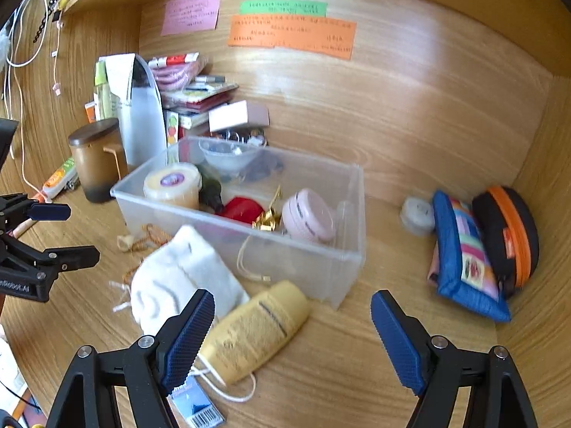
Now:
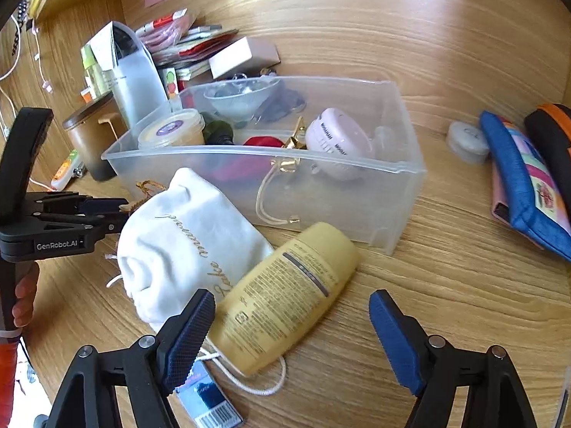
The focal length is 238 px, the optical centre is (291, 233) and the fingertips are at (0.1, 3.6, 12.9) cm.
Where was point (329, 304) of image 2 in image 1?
[287, 342]
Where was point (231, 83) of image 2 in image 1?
[225, 142]
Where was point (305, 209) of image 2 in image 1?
[275, 268]
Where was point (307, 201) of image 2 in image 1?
[277, 261]
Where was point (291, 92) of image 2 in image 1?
[273, 157]
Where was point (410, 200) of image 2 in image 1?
[355, 273]
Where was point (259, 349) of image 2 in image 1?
[238, 367]
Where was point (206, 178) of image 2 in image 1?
[203, 235]
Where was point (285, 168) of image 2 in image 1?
[262, 232]
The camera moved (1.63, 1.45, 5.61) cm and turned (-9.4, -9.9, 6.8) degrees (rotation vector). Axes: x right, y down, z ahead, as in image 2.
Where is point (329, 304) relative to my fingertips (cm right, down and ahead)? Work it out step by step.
Match in image 1: (287, 342)
Lens distortion: too large to triangulate
Estimated depth ≈ 13.6 cm
Right of the camera ≈ 2.3 cm
Down from the camera ≈ 4.3 cm
Offset = (right, down, depth) − fingertips = (2.3, 4.3, 13.6) − (0.1, 3.6, 12.9) = (2.2, 0.7, 0.7) cm
Between the fingers? maybe
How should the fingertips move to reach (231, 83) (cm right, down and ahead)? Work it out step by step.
Match in image 1: (225, 142)
Lens distortion: too large to triangulate
Estimated depth ≈ 23.5 cm
Right of the camera ≈ -7.1 cm
Down from the camera ≈ -17.8 cm
Offset = (right, down, depth) − fingertips = (-7.1, -17.8, 23.5) − (0.1, 3.6, 12.9) = (-7.2, -21.4, 10.6) cm
Between the fingers? no
